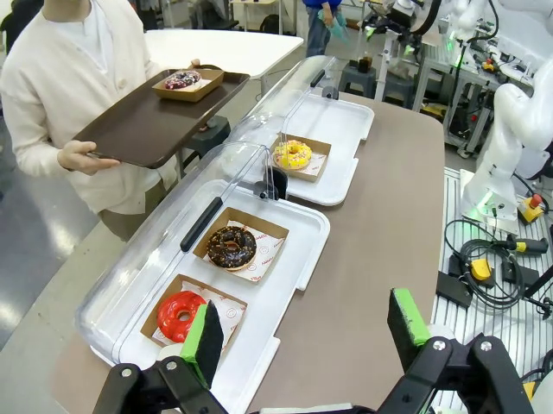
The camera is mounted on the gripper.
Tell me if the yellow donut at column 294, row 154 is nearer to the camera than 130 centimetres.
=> yes
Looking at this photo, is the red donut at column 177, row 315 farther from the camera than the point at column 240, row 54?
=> no
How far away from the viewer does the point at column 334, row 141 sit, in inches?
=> 32.9 inches
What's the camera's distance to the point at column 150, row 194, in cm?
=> 85.4 centimetres
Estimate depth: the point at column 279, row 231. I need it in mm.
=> 615 millimetres
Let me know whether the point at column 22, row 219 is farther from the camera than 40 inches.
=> yes
